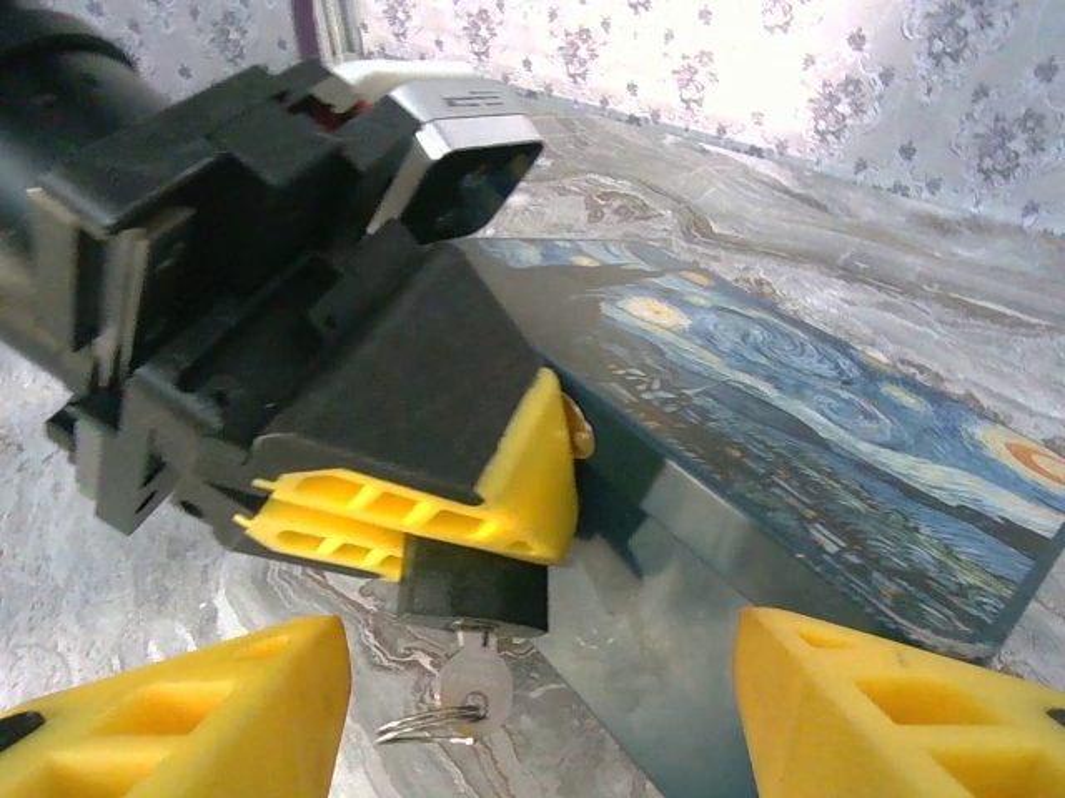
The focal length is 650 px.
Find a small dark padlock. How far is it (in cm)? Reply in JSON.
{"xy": [475, 582], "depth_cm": 12.9}
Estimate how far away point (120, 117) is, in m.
0.108
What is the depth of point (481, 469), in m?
0.116
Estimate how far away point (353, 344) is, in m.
0.115
